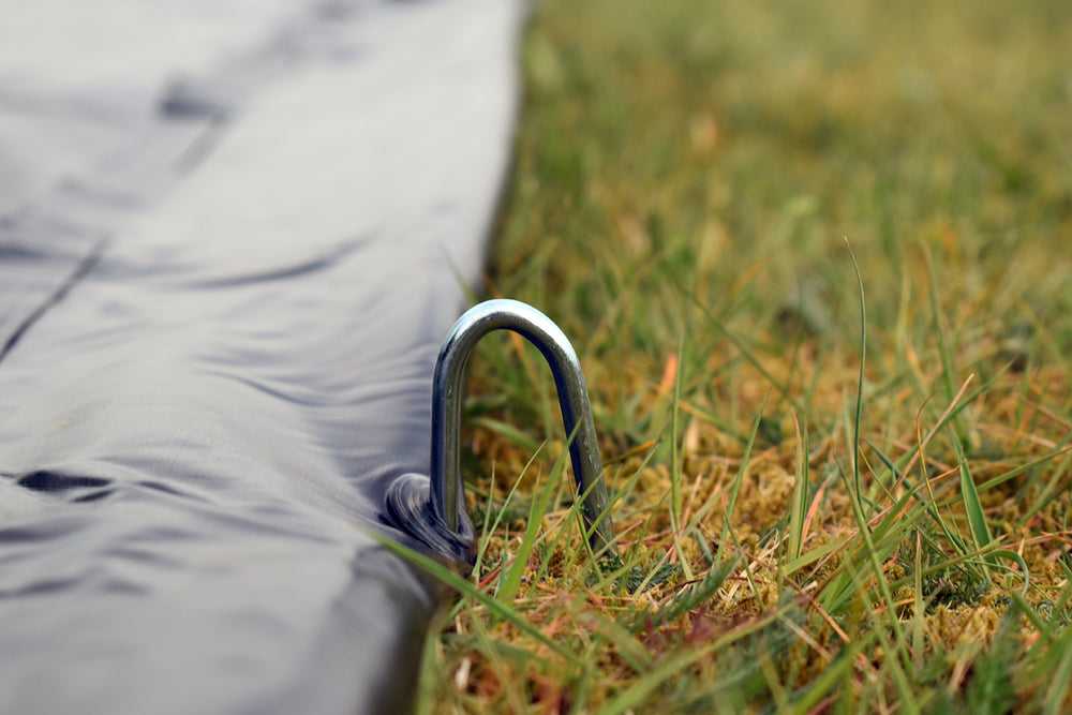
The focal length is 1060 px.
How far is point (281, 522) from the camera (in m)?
0.200
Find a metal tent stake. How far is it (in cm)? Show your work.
Position in the image: (567, 403)
Endpoints: (462, 315), (595, 549)
Span in pixels = sqrt((595 - 462)^2 + (549 - 315)^2) = 269 px
True span ≈ 5.5 cm
Distance = focal length * true span / span in pixels = 1060 * 5.5 / 269 = 21.7 cm
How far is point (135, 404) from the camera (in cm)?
22.7
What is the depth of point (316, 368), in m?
0.264
